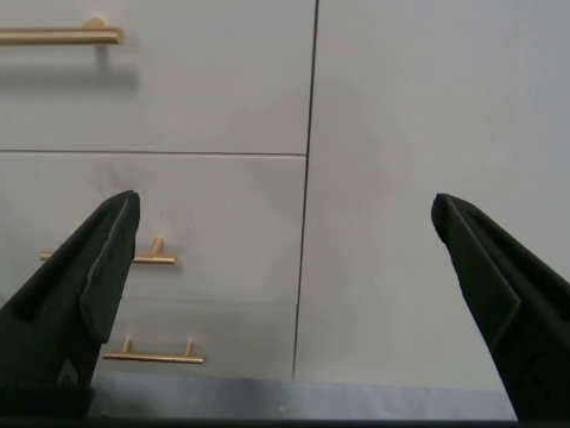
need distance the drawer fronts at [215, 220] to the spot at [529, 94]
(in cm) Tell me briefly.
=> The distance separating the drawer fronts at [215, 220] and the spot at [529, 94] is roughly 24.9 centimeters.
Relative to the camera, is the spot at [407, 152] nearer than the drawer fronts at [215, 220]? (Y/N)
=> Y
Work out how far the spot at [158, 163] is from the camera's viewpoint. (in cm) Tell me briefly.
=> Along the camera's viewing axis, the spot at [158, 163] is 30.0 centimeters out.
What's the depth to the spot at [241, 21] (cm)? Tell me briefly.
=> The distance between the lens and the spot at [241, 21] is 22.6 centimeters.
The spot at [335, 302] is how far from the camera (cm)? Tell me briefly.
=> Looking through the camera, the spot at [335, 302] is about 43.3 centimeters away.
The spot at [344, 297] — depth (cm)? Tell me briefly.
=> The spot at [344, 297] lies at roughly 42.6 centimeters from the camera.
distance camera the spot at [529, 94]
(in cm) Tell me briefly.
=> The spot at [529, 94] appears at a camera distance of 25.7 centimeters.
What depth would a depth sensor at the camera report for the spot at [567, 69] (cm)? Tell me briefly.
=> In camera coordinates, the spot at [567, 69] has a depth of 24.6 centimeters.
